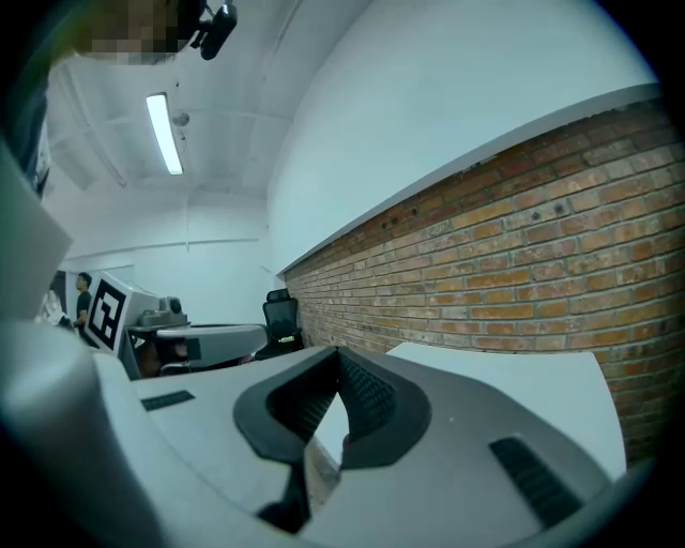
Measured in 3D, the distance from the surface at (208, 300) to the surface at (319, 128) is two hundred seventy-six centimetres.
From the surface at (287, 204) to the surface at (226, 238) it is one hundred fifty-five centimetres.
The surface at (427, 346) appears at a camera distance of sixty-seven centimetres.
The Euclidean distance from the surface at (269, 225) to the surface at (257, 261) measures seventy centimetres.
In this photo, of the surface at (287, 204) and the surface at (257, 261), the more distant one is the surface at (257, 261).
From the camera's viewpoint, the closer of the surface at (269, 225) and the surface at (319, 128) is the surface at (319, 128).
